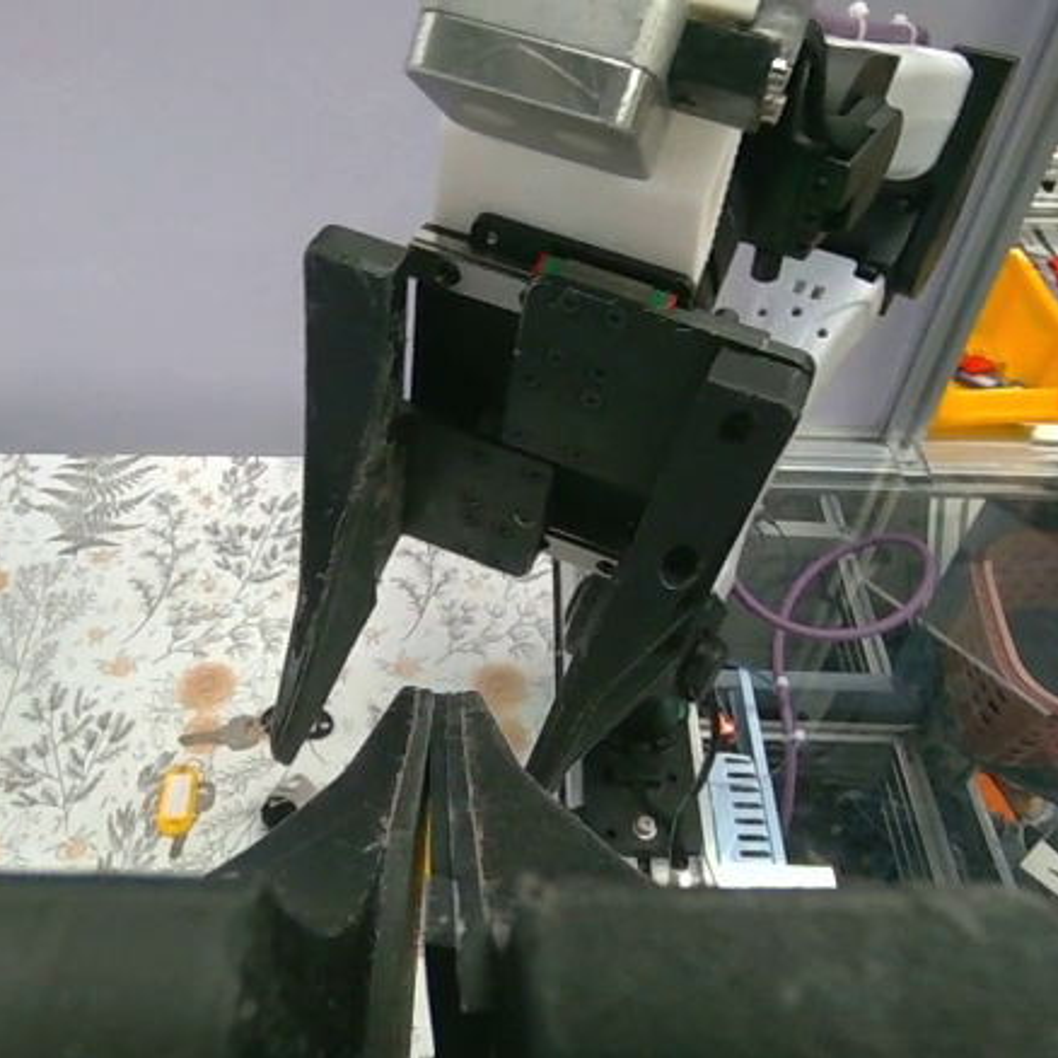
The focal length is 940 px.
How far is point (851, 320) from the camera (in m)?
0.495
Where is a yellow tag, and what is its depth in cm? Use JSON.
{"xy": [184, 779], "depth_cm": 59.9}
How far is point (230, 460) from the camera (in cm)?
81.5
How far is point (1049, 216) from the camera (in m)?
1.067
